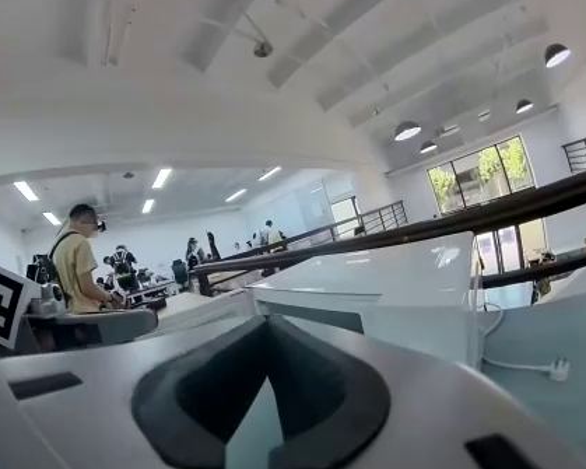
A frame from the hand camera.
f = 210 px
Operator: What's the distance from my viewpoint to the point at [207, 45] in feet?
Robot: 6.5
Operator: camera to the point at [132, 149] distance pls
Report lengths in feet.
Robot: 5.5
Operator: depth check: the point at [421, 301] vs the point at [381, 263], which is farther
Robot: point at [381, 263]
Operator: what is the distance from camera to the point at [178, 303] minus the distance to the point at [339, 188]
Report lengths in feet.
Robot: -11.4
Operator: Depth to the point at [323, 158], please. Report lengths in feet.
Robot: 13.4
